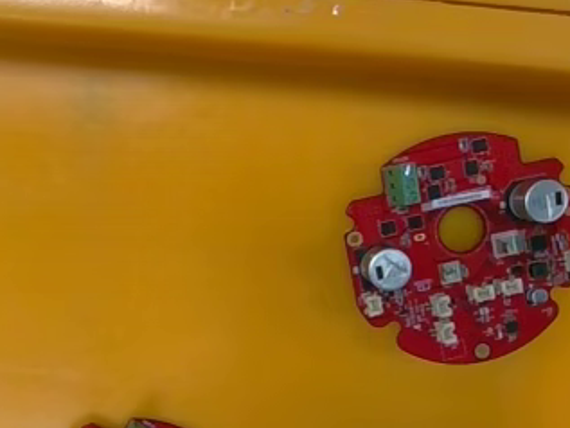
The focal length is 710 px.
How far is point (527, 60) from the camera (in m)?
0.20
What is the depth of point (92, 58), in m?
0.26
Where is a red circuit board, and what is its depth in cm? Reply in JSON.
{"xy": [486, 301], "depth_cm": 27.9}
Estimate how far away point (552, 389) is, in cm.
30.4
